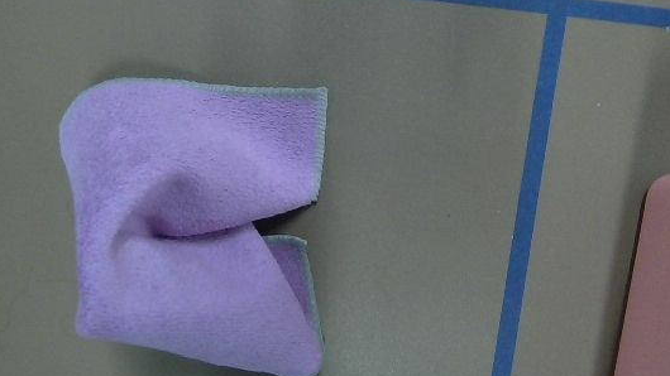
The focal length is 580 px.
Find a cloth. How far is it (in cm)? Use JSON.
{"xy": [191, 234], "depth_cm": 28.5}
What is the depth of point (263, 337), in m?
0.27
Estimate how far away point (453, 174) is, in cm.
31.5
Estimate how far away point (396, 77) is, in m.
0.32
